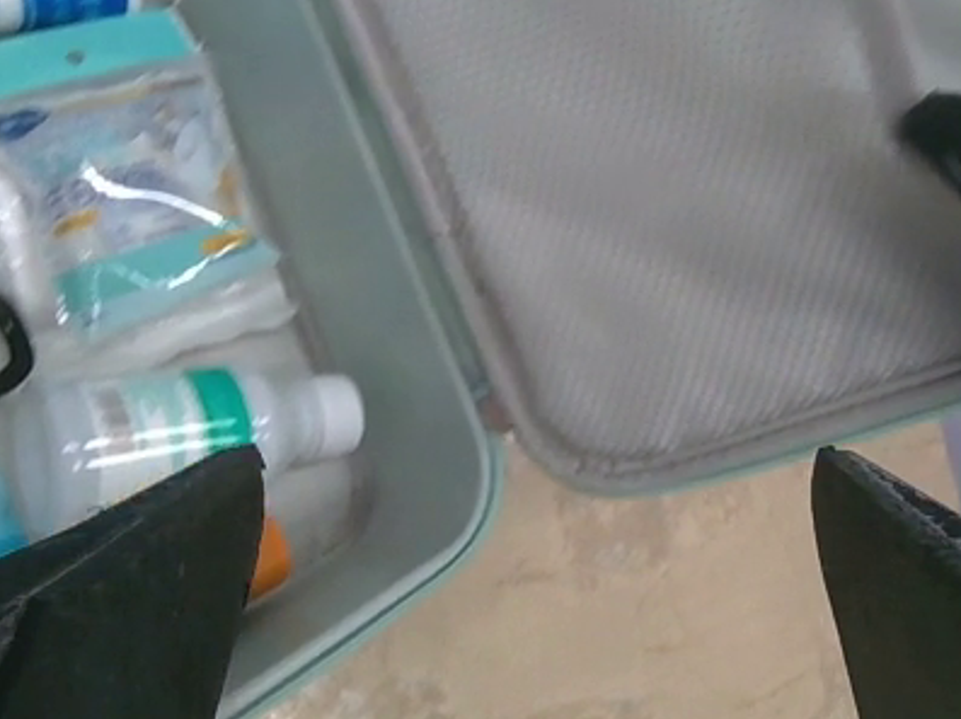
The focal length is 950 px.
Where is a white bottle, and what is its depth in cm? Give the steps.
Pixel: (95, 439)
Opposite edges: (18, 468), (348, 382)
Apparent span = sqrt((348 - 18)^2 + (468 - 382)^2) = 341 px
Real span: about 10.0 cm
Distance from the camera = focal length * real span / apparent span = 950 * 10.0 / 341 = 27.9 cm
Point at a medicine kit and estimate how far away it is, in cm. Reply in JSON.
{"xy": [567, 27], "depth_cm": 27.0}
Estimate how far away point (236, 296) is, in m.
0.31
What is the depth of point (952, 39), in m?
0.24
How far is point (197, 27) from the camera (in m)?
0.33
